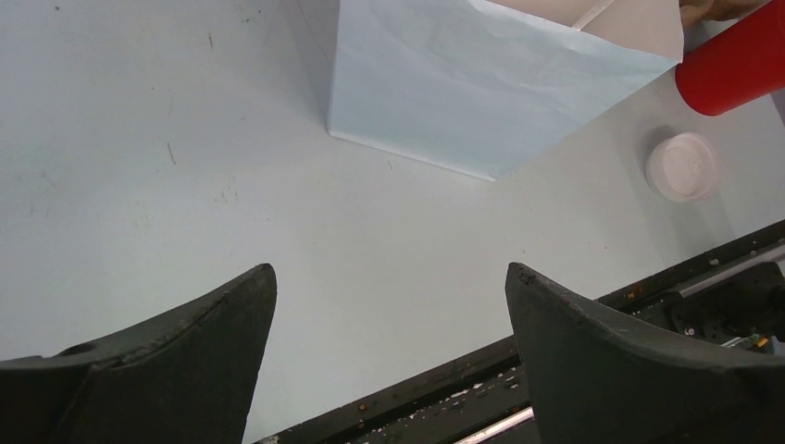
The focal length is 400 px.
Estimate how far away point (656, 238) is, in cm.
53.7
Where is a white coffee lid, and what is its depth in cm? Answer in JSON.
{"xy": [682, 166], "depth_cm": 53.4}
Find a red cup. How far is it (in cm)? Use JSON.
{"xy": [731, 71], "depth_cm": 51.9}
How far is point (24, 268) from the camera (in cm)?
38.1
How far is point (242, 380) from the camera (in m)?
0.115
